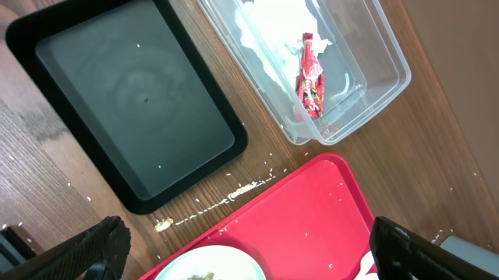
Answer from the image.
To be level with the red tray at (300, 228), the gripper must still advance 25.0 centimetres.
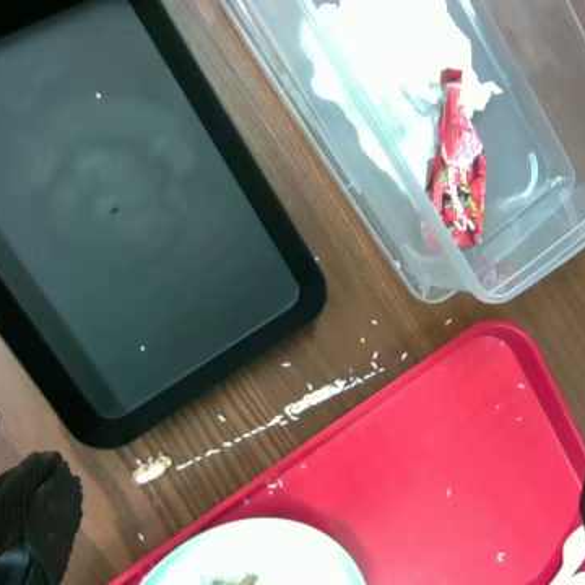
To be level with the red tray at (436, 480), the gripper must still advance 24.9 centimetres.
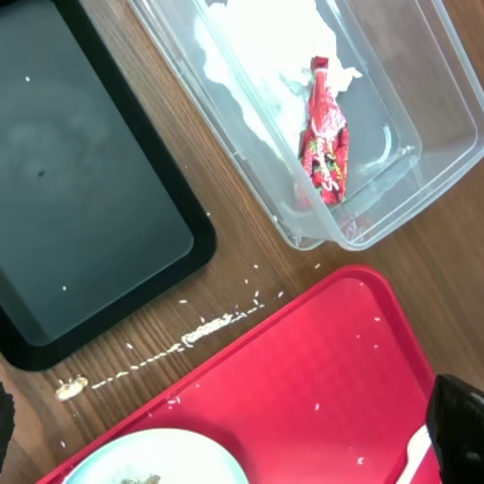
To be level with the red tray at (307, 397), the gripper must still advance 24.9 centimetres.
